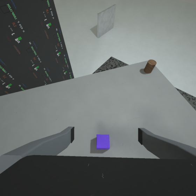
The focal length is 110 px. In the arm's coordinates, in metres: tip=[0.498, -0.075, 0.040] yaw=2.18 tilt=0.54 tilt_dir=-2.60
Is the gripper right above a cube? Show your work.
Cube: at (103, 142)
Spot straight below the gripper: (102, 143)
Offset right in the picture ≈ 0.000 m
Offset up in the picture ≈ 0.002 m
Picture right, in the arm's axes = (cos(yaw), sin(yaw)) = (cos(2.18), sin(2.18)) = (-0.572, 0.820)
Picture up, in the arm's axes = (-sin(yaw), cos(yaw)) = (-0.820, -0.572)
Move = offset right × picture right + offset up × picture up = 0.000 × (-0.572, 0.820) + 0.002 × (-0.820, -0.572) = (-0.002, -0.001) m
Goal = tip + move = (0.498, -0.075) + (-0.002, -0.001) = (0.496, -0.076) m
Distance to move = √((-0.002)² + (-0.001)²) = 0.002 m
Lined up (within 0.02 m)? 0.002 < 0.02, so yes
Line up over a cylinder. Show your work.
Cylinder: at (149, 66)
Spot straight below the gripper: (102, 143)
Offset right in the picture ≈ 0.167 m
Offset up in the picture ≈ 0.260 m
Picture right, in the arm's axes = (cos(yaw), sin(yaw)) = (cos(2.18), sin(2.18)) = (-0.572, 0.820)
Picture up, in the arm's axes = (-sin(yaw), cos(yaw)) = (-0.820, -0.572)
Move = offset right × picture right + offset up × picture up = 0.167 × (-0.572, 0.820) + 0.260 × (-0.820, -0.572) = (-0.309, -0.012) m
Goal = tip + move = (0.498, -0.075) + (-0.309, -0.012) = (0.189, -0.087) m
Distance to move = √((-0.309)² + (-0.012)²) = 0.309 m
Lined up before the move (within 0.02 m)? 0.309 ≥ 0.02, so no
